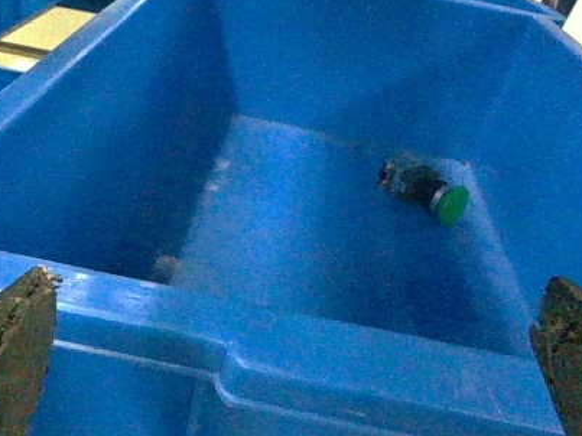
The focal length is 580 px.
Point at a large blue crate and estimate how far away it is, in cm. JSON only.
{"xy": [205, 312], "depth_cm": 15.5}
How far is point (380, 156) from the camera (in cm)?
60.2
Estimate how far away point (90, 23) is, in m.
0.332
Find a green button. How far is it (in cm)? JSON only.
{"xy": [431, 192], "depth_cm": 51.2}
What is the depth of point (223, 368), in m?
0.147
